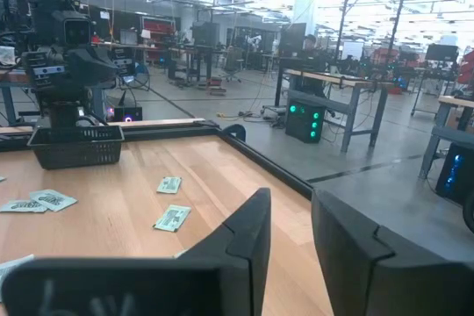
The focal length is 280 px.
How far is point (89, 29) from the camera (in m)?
0.488
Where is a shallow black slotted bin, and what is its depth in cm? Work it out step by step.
Position in the image: (77, 146)
Endpoints: (75, 128), (77, 166)
Span in pixels = √((77 - 75)² + (166 - 128)²) = 38 px
Real span ≈ 7.5 cm
Depth = focal length × real span / span in pixels = 280 × 7.5 / 38 = 55.3 cm
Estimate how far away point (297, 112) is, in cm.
358.8
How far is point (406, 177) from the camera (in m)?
2.850
